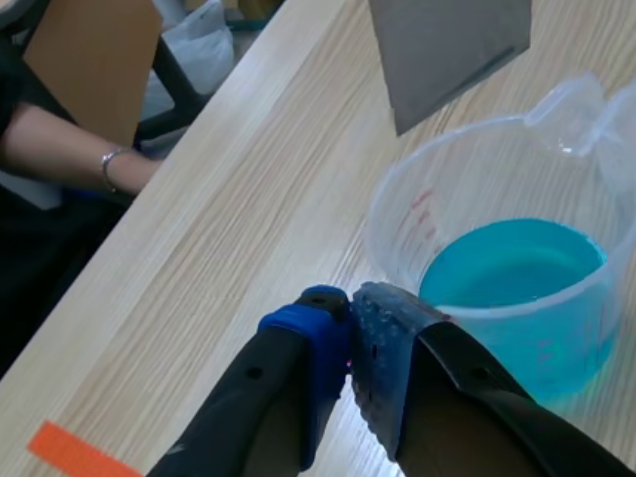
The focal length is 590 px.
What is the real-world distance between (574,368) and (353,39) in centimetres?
33.8

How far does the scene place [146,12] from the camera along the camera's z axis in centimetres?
152.5

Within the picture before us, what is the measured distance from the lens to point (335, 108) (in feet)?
1.398

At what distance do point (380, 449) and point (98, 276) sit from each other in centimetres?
25.1

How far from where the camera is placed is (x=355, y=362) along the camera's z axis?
0.124m

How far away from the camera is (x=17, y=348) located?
0.526 metres

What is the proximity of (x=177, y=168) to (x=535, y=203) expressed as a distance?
0.955ft

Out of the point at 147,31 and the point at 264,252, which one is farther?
the point at 147,31

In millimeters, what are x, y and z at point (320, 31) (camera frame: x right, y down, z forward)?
(2, -173, 503)

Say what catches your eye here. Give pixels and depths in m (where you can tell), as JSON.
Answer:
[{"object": "beaker", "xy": [522, 276]}, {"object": "plate", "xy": [448, 0], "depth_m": 0.137}]

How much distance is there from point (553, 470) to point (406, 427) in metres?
0.040

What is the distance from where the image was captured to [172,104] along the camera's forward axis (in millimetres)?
1826

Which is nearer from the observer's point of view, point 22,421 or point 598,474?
point 598,474

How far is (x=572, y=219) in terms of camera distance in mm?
241

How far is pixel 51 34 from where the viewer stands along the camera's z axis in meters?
1.097

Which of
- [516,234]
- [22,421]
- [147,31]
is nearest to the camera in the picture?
[516,234]

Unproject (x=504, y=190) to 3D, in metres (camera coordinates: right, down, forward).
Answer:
(0.079, -0.020, 0.251)

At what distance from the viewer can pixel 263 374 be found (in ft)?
0.300
